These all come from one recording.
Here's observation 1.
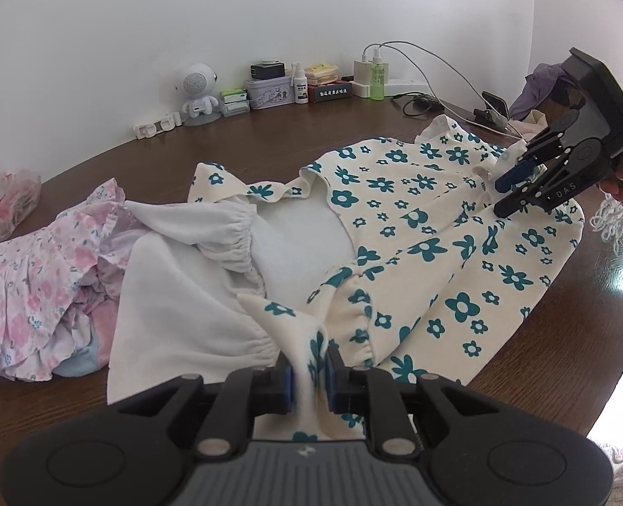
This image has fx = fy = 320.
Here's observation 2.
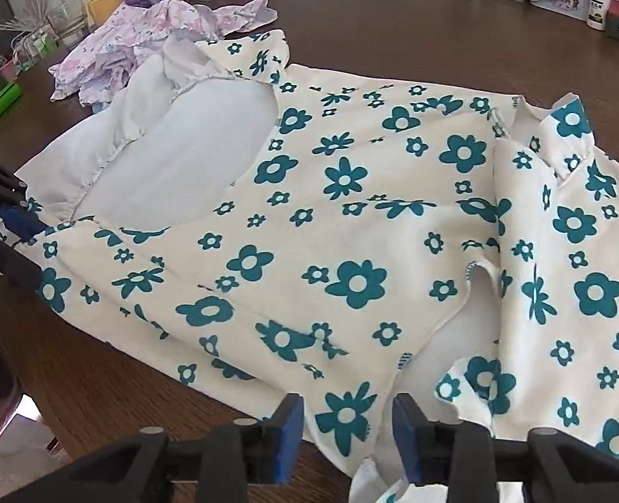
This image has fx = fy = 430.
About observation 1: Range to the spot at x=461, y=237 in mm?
243 mm
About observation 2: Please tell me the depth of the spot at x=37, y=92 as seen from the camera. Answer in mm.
607 mm
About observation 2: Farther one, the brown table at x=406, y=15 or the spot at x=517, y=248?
The brown table at x=406, y=15
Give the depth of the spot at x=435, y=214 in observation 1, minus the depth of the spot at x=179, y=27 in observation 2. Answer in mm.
-122 mm
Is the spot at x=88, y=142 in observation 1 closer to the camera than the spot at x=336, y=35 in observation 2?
No
